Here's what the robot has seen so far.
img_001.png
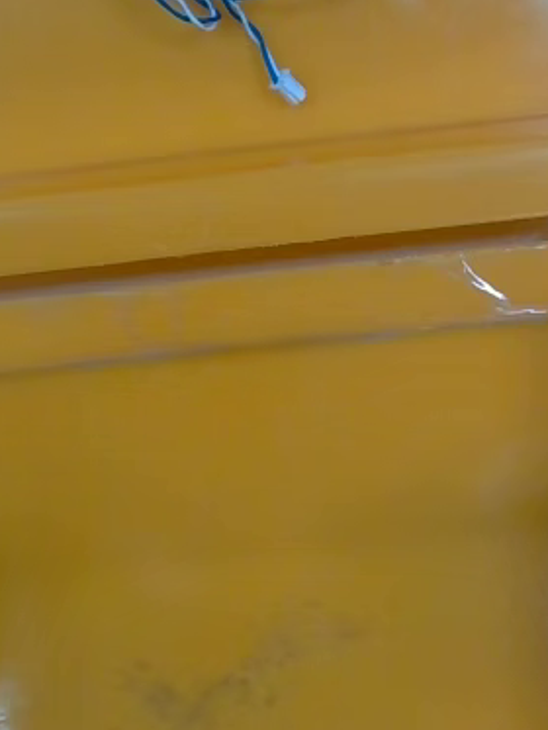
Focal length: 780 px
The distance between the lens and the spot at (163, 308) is 15.7 cm.
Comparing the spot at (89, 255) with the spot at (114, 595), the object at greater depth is the spot at (114, 595).
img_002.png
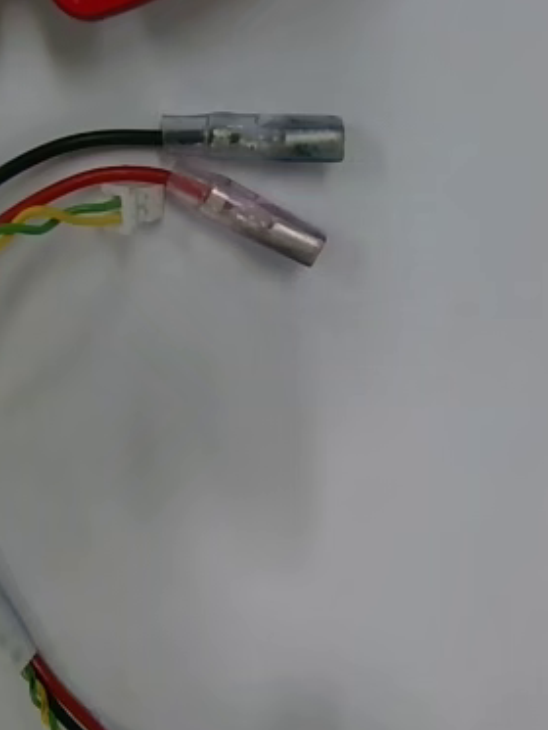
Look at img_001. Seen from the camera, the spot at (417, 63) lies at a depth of 21.1 cm.
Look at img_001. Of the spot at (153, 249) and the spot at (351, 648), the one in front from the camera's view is the spot at (153, 249).
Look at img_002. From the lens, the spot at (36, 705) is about 13.1 cm away.
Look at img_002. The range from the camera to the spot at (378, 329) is 11.3 cm.
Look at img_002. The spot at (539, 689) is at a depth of 13.8 cm.
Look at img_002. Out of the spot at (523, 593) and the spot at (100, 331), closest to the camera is the spot at (100, 331).
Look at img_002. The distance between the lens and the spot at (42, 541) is 12.0 cm.
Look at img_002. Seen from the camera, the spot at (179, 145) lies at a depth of 10.0 cm.
